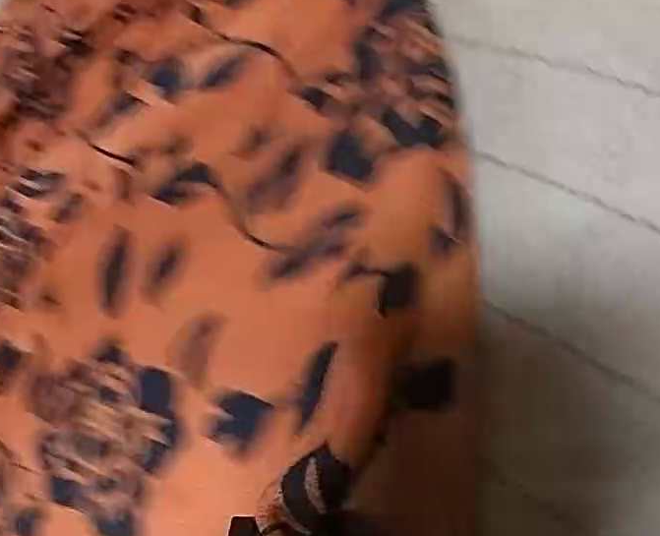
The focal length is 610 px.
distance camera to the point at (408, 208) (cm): 15.0
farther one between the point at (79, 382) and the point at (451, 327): point at (79, 382)
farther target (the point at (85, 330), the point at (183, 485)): point at (85, 330)
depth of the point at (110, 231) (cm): 21.8
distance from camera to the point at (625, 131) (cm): 13.0
